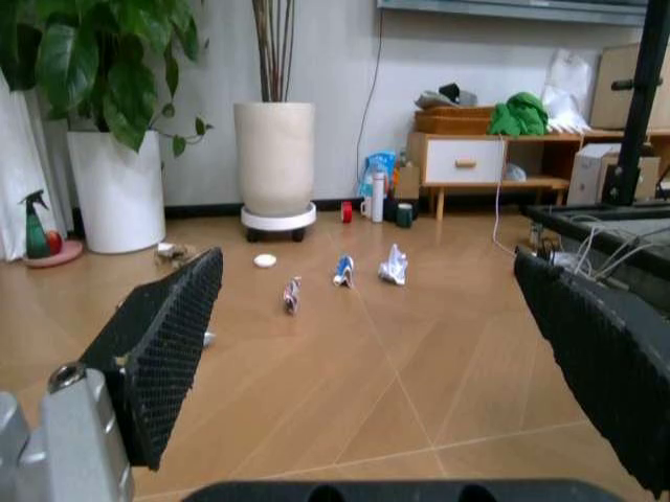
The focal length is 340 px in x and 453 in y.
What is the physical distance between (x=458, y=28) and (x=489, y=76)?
1.085 ft

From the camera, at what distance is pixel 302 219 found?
169.8 centimetres

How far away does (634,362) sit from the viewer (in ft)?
0.252

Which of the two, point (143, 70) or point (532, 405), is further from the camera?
point (143, 70)

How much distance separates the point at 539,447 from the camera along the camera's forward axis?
69.1cm

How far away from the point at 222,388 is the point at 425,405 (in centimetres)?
49.2

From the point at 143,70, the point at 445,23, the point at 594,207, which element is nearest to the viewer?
the point at 143,70

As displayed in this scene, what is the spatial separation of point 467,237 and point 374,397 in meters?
1.236

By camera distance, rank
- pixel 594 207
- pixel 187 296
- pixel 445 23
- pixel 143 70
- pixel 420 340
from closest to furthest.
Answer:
pixel 187 296 < pixel 420 340 < pixel 143 70 < pixel 594 207 < pixel 445 23

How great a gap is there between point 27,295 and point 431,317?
144.8 cm

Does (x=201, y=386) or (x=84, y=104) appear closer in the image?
(x=201, y=386)

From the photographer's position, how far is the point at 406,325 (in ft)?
3.529

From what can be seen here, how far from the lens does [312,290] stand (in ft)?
4.186

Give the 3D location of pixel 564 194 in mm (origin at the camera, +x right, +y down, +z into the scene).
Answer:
(1507, -292, 2153)

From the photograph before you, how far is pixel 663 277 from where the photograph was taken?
3.520 feet

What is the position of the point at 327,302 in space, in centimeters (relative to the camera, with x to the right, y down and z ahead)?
(-1.7, 12.9, 119.4)

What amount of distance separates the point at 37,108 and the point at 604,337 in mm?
2012

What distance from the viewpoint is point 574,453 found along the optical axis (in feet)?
2.230

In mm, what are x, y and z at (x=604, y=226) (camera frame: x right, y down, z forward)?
(1164, -89, 1417)

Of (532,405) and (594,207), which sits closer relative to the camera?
(532,405)

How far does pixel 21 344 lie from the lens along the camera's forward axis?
97.1cm

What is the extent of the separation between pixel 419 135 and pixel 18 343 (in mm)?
1938

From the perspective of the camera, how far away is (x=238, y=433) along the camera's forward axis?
711mm
